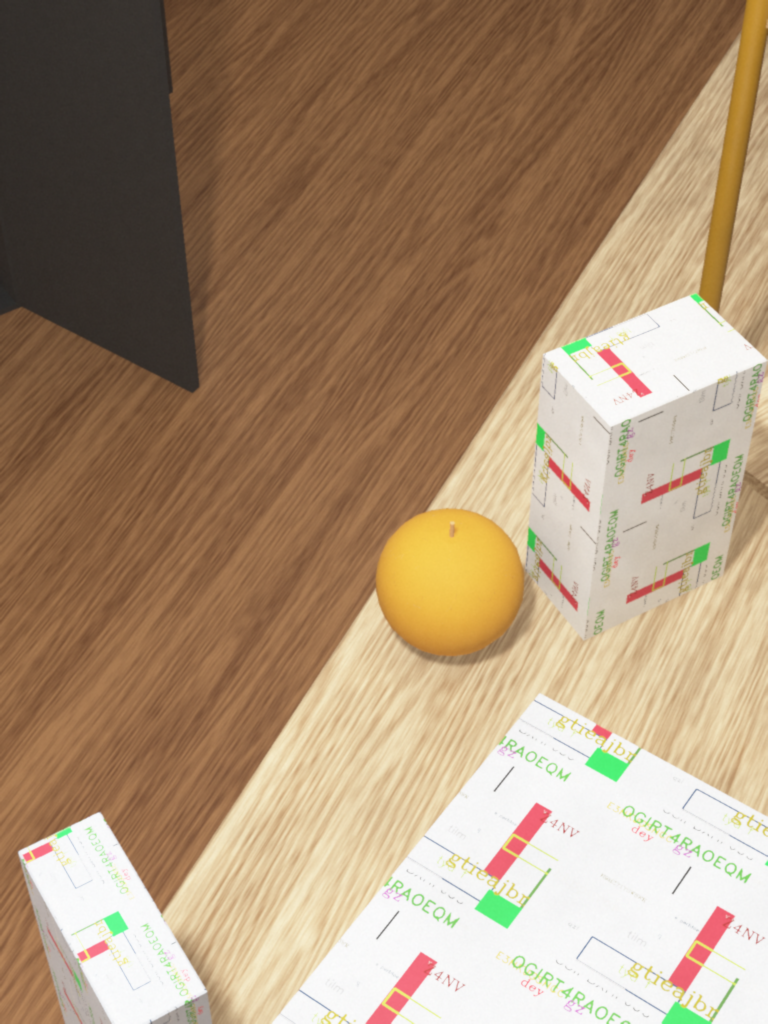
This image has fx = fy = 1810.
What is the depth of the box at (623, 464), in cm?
99.1
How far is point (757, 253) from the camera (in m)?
1.257
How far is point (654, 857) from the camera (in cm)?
92.7
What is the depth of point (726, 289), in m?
1.231
